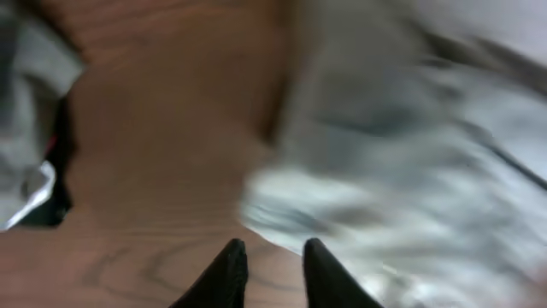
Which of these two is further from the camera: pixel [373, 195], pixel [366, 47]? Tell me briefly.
For pixel [373, 195] versus pixel [366, 47], the deeper object is pixel [373, 195].
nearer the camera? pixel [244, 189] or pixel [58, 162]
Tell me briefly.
Comparing pixel [244, 189] with pixel [58, 162], the nearer to the camera is pixel [244, 189].
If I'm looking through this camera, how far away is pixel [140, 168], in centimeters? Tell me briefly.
In this image, the depth of pixel [140, 168] is roughly 26.0cm.
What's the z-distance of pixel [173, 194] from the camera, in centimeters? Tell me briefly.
From the viewpoint of this photo, pixel [173, 194] is 26.0cm away.
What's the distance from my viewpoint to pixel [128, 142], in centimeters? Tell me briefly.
Seen from the camera, pixel [128, 142] lies at a depth of 25.4cm.
